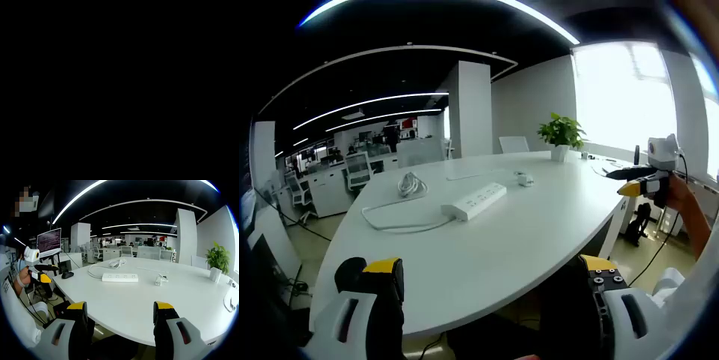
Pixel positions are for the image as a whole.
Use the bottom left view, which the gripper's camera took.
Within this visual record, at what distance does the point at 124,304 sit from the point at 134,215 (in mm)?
4455

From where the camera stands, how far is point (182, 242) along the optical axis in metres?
1.946

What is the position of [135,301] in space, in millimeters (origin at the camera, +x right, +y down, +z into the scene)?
(57, 122, 275)

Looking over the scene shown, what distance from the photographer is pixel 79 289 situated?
34.3cm

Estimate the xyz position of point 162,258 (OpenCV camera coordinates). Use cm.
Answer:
(134.9, -32.1, 226.8)

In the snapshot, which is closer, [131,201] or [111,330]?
[111,330]

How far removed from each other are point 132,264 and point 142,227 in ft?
16.540

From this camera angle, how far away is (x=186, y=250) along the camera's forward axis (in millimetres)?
1920

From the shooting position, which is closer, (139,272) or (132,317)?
(132,317)

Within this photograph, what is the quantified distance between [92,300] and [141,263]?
707mm

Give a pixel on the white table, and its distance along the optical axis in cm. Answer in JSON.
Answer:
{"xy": [123, 304], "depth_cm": 26.3}

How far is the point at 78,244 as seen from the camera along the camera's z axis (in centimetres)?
419.1

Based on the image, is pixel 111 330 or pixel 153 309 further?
pixel 153 309

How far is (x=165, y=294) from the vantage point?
30.1cm

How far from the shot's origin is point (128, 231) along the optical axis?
4733 mm

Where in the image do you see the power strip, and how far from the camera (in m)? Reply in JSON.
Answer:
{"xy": [120, 277], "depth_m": 0.439}

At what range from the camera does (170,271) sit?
598 mm

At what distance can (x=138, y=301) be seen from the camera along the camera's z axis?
0.274 meters

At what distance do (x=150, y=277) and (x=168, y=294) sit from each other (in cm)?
20.1

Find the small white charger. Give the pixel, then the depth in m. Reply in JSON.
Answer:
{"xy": [160, 280], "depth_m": 0.383}
